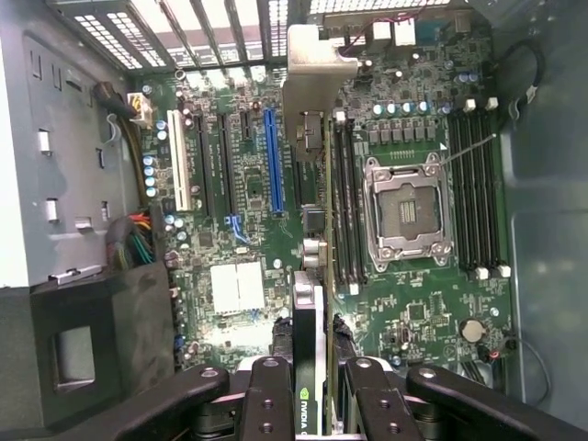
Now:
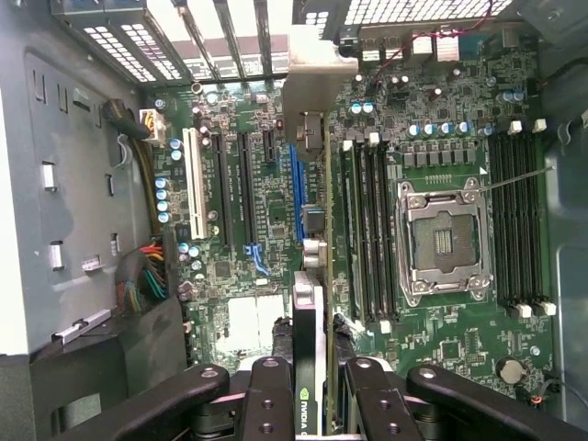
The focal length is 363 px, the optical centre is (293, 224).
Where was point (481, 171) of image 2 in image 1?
[442, 146]
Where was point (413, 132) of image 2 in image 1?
[377, 111]
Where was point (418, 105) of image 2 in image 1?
[382, 87]
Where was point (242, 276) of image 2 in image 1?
[223, 245]
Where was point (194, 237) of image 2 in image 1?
[178, 209]
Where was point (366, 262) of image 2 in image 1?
[336, 231]
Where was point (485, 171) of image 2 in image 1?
[445, 146]
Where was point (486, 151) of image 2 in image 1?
[446, 128]
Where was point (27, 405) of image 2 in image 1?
[28, 329]
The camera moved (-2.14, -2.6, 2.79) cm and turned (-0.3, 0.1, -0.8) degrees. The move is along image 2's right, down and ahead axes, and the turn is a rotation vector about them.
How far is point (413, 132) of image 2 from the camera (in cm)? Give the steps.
In image 1: (377, 111)
Lens distortion: small
Corrected for the turn = (377, 111) rotated by (0.3, -0.1, 0.8) degrees = (378, 110)
Disparity in x = 378 - 413 = -35 px
Pixels from centre = 378 - 293 = 85 px
Depth = (focal length · move right - pixels from centre · move ahead) / disparity = (363 · (-2.14) - 85 · 2.79) / (-35) = (-776.82 - 237.15) / (-35) = -1013.97 / (-35) = 29.0 cm
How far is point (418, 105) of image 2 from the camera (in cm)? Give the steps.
In image 1: (382, 87)
Lens distortion: small
Corrected for the turn = (382, 87) rotated by (0.3, -0.1, 0.8) degrees = (383, 86)
Disparity in x = 383 - 418 = -35 px
Pixels from centre = 383 - 293 = 90 px
Depth = (focal length · move right - pixels from centre · move ahead) / disparity = (363 · (-2.14) - 90 · 2.79) / (-35) = (-776.82 - 251.1) / (-35) = -1027.92 / (-35) = 29.4 cm
